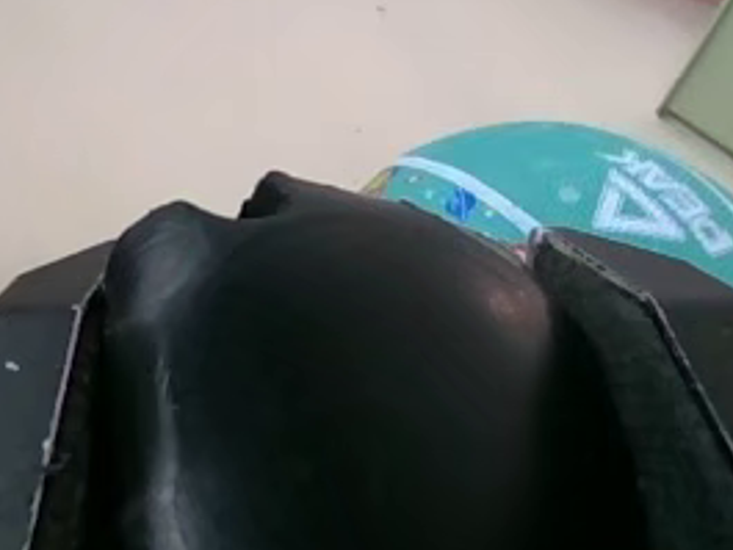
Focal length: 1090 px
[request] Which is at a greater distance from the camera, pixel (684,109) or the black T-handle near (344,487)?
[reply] Pixel (684,109).
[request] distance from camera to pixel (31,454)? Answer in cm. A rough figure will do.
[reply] 6 centimetres.
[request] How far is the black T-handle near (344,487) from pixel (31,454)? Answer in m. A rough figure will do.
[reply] 0.02 metres.
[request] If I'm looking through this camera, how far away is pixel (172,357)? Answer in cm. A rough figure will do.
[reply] 7 centimetres.
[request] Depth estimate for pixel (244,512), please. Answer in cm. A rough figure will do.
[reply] 7 centimetres.
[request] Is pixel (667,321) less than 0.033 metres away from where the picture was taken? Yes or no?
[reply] No.
